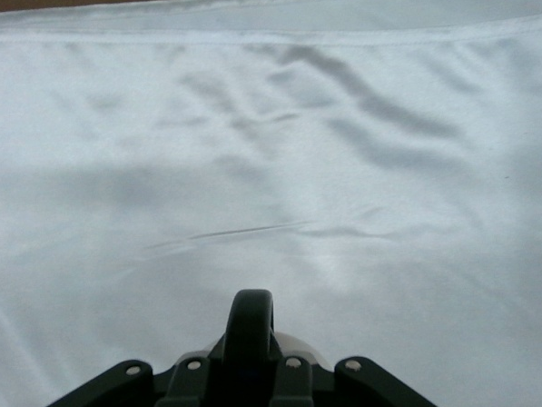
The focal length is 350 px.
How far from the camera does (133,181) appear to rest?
0.875ft

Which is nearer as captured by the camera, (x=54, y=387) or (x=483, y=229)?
(x=483, y=229)

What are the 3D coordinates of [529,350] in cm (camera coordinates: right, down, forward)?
(20.3, 11.5, 27.0)

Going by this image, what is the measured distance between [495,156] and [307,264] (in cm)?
15.9

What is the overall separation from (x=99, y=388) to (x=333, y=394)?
7.1cm

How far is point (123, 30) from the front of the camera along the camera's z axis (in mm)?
254

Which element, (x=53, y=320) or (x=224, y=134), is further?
(x=53, y=320)

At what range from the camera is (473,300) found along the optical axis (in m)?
0.267

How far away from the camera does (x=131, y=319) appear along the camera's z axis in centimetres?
28.0

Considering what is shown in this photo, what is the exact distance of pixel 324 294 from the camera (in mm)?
271

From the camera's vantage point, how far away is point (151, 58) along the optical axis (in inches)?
10.06

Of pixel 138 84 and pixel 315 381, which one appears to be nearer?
pixel 315 381

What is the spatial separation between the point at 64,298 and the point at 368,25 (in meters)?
0.311

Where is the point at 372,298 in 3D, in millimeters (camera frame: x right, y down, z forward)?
(79, 74, 270)

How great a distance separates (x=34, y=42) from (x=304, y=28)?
0.198 metres

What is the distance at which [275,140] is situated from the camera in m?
0.258

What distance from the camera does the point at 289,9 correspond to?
0.247 metres
